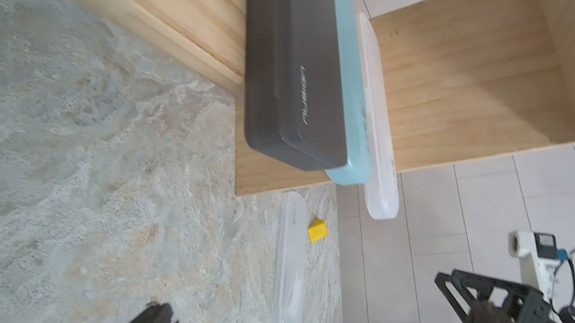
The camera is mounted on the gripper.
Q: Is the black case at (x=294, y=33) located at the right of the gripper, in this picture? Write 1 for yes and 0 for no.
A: 0
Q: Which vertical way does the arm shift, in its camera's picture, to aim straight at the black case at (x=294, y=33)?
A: Up.
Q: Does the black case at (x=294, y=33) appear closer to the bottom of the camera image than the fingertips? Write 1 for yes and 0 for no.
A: 0.
